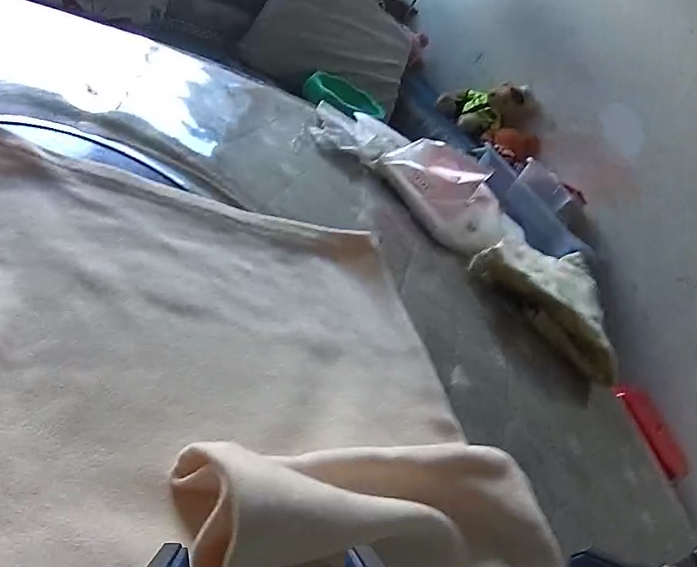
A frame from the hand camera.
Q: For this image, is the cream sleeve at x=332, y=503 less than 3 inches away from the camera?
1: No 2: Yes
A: 1
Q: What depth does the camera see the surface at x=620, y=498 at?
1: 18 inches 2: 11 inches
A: 1
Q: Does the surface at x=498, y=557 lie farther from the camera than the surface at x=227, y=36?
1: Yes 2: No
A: 2
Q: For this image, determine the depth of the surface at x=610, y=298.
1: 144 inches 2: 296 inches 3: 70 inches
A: 3
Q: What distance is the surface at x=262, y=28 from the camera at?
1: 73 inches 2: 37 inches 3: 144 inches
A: 1
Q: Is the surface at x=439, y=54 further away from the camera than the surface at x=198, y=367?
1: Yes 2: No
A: 1
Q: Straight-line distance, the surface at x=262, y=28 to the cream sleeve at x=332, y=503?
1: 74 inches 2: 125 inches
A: 1
